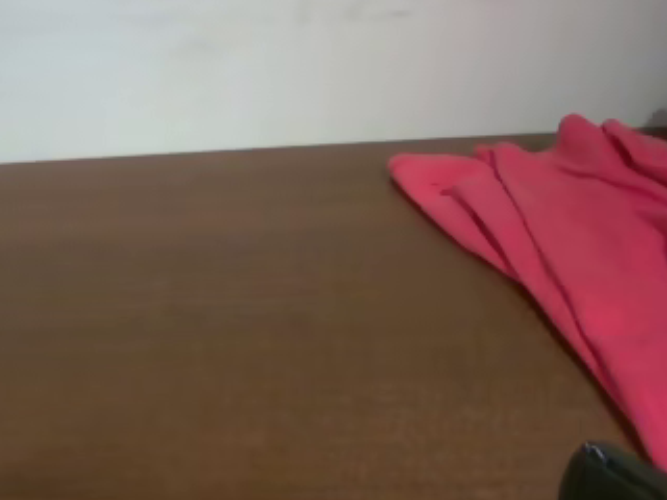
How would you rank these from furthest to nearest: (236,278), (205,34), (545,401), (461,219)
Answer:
1. (205,34)
2. (461,219)
3. (236,278)
4. (545,401)

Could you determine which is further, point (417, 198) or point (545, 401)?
point (417, 198)

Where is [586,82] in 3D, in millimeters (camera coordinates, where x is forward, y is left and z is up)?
(616, -218, 147)

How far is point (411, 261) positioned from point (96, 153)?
0.331 metres

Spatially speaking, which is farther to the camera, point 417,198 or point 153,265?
point 417,198

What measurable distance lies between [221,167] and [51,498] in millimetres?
350

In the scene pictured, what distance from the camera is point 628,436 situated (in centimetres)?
33.1

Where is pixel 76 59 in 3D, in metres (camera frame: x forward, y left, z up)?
(0.569, 0.228, 0.169)

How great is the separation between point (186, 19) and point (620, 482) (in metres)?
0.546

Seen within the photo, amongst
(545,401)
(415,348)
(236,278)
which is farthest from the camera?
(236,278)

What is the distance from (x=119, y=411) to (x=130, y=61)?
1.139 ft

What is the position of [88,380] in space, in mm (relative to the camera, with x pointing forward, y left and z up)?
(363, 136, -72)

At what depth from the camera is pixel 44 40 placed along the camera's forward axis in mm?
558

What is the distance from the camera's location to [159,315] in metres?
0.411

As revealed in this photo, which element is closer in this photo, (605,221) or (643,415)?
(643,415)

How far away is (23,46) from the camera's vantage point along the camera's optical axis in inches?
21.98

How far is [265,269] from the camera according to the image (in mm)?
453

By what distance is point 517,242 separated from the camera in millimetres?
448

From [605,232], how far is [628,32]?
0.237 meters

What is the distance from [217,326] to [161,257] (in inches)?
3.65

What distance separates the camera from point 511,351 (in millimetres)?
383

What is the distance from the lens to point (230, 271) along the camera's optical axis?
451mm

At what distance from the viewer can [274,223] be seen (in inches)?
19.90
